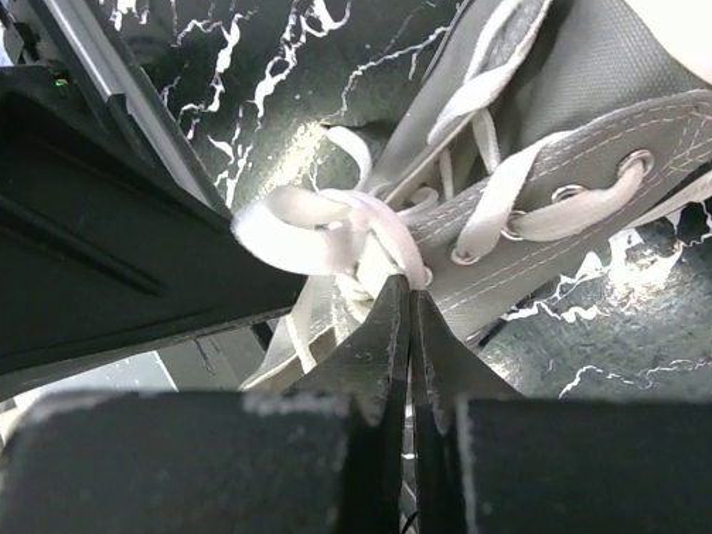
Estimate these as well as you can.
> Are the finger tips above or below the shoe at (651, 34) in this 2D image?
Below
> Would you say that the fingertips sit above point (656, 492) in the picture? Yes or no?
Yes
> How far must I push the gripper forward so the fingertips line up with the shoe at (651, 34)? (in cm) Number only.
2.8
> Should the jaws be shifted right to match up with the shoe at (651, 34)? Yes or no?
Yes
